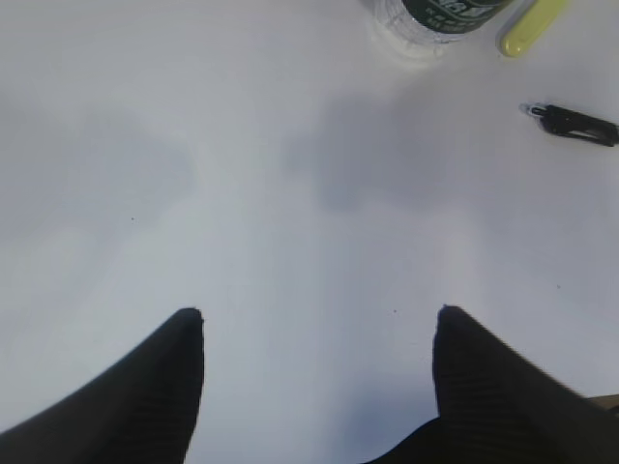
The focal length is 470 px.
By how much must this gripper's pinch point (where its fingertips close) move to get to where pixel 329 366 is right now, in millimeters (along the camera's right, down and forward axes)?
(9, 55, 155)

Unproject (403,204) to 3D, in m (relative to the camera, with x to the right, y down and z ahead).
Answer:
(0.055, -0.007, 0.281)

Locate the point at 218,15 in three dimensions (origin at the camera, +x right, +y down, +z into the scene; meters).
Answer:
(-0.051, -0.111, 0.265)

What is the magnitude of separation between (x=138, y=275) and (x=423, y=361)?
17.1cm

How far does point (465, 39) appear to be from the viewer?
11.20 inches

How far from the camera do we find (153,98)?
10.26 inches

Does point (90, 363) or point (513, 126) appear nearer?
point (90, 363)

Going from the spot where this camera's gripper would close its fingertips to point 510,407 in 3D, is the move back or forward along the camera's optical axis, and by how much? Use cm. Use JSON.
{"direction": "back", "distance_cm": 4.2}

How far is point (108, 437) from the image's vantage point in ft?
0.227

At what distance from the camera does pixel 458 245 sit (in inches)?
11.26

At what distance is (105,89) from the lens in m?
0.257

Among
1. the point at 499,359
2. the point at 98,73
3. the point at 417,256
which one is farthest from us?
the point at 417,256

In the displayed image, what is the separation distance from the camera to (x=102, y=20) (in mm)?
256

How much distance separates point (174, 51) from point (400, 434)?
0.254m

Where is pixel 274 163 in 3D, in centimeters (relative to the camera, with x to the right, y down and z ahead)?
(-2.0, -3.0, 27.0)

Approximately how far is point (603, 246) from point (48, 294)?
32.5cm

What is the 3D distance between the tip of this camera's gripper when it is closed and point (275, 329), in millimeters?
156

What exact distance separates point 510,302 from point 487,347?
0.709 ft

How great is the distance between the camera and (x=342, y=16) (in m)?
0.274

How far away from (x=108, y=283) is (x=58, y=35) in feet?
0.441

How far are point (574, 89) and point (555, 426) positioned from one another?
11.01 inches

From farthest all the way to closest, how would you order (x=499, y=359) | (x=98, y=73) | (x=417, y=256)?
1. (x=417, y=256)
2. (x=98, y=73)
3. (x=499, y=359)

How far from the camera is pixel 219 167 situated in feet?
0.873

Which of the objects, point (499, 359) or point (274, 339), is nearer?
point (499, 359)

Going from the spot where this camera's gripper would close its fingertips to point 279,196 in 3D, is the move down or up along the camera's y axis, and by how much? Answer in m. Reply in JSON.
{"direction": "up", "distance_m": 0.043}

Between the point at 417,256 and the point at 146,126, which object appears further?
the point at 417,256

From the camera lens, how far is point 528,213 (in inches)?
11.49
